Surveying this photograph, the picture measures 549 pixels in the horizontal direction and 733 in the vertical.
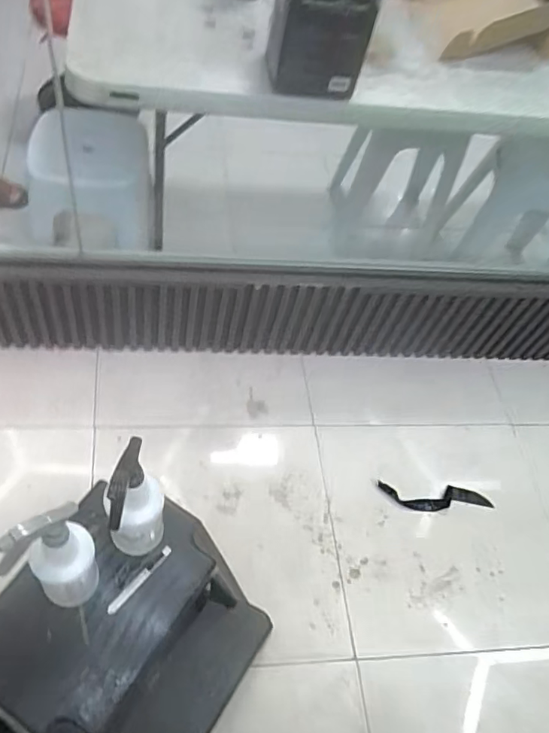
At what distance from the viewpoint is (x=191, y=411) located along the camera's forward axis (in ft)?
4.913

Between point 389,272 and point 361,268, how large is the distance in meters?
0.079

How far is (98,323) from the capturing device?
144.4 centimetres

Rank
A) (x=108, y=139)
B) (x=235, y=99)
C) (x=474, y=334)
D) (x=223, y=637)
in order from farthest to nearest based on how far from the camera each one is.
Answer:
(x=474, y=334) > (x=108, y=139) > (x=235, y=99) > (x=223, y=637)

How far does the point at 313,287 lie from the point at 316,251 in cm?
53.0

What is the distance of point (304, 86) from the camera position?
110.0 centimetres

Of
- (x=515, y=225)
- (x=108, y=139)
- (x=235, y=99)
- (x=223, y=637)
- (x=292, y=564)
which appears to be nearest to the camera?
(x=223, y=637)

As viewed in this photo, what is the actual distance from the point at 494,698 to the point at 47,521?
1139mm

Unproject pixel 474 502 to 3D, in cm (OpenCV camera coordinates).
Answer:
(52.9, 37.3, 149.0)

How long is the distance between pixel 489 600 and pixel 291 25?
4.301 ft

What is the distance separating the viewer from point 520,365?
1807mm

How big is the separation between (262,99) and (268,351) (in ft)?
2.258

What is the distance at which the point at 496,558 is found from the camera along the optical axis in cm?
139.7

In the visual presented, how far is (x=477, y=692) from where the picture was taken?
119.4 cm

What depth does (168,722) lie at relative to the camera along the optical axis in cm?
87.7

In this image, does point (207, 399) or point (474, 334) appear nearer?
point (207, 399)

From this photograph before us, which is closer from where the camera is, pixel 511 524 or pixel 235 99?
pixel 235 99

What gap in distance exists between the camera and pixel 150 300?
1.373 metres

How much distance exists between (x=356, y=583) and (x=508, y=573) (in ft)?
1.326

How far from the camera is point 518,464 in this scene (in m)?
1.586

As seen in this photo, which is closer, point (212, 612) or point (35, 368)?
point (212, 612)

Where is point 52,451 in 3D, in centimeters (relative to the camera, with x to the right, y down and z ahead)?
(-59.0, 22.7, 135.6)

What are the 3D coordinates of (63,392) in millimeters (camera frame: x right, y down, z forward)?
(-583, 75, 1428)
